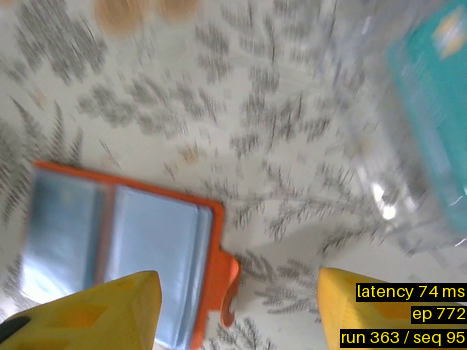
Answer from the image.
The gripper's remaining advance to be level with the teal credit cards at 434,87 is 4.3 centimetres.
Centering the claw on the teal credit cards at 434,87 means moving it 7.6 centimetres right and 5.6 centimetres up.
